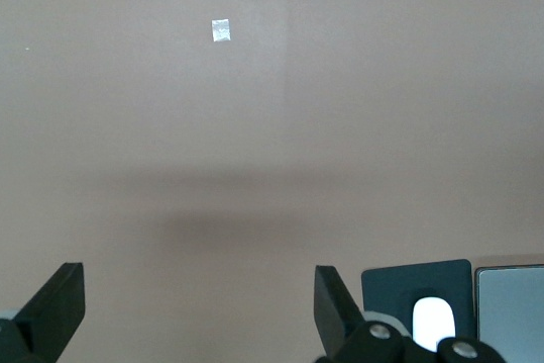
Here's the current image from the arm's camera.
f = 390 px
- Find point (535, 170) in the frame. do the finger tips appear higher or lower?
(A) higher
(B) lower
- (B) lower
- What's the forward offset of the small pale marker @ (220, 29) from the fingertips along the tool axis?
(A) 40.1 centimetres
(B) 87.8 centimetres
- (A) 40.1 centimetres
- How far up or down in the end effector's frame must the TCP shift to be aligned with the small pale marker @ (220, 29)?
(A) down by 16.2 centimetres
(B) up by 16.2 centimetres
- (B) up by 16.2 centimetres
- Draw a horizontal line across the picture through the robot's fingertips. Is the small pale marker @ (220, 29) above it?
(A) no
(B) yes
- (B) yes
